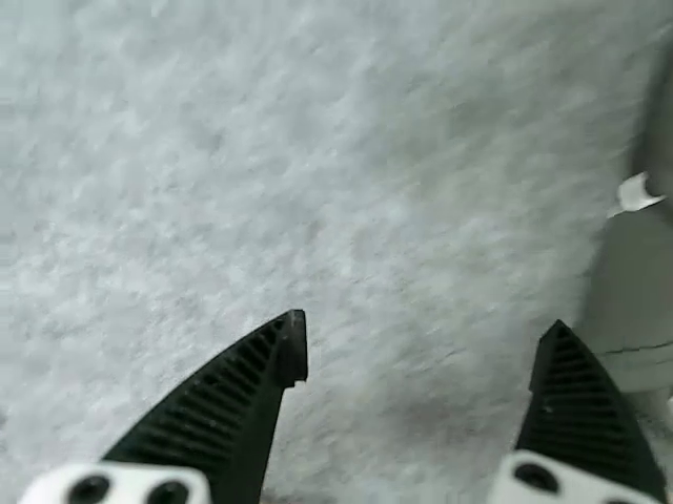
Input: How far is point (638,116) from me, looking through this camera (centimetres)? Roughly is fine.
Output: I'd estimate 18 centimetres.
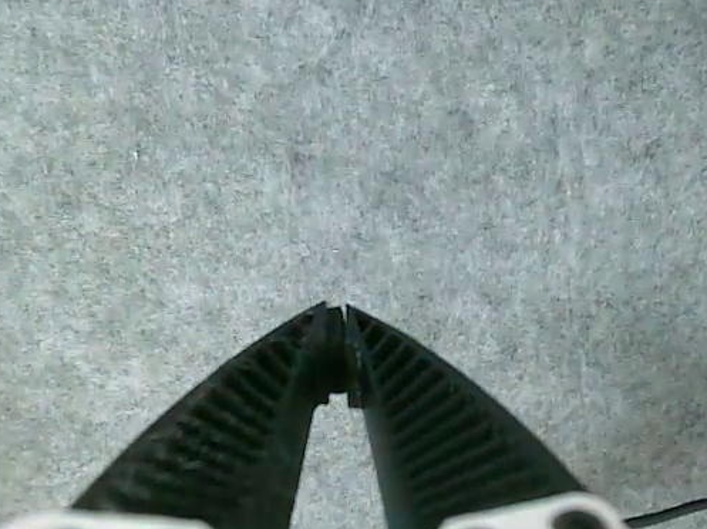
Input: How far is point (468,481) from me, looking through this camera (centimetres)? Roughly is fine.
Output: I'd estimate 9 centimetres.
